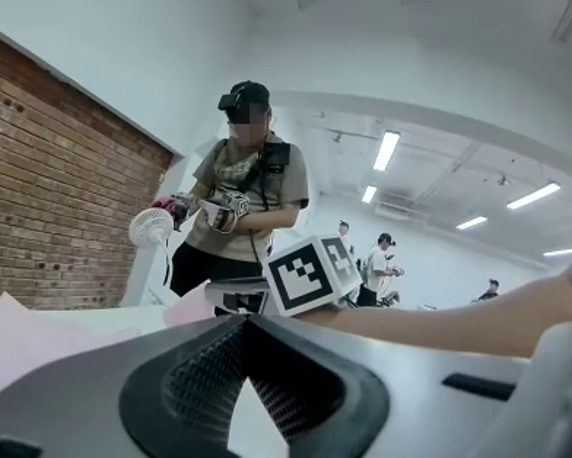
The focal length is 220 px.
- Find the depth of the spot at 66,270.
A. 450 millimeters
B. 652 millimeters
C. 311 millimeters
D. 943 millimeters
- D
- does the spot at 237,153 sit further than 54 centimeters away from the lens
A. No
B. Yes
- B
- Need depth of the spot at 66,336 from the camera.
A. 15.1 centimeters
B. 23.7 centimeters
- B
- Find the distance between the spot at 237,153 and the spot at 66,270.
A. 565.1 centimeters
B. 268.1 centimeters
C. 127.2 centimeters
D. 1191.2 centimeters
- C
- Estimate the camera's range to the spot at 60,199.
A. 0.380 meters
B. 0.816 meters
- B
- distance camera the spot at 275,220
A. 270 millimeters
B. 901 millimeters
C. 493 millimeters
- B
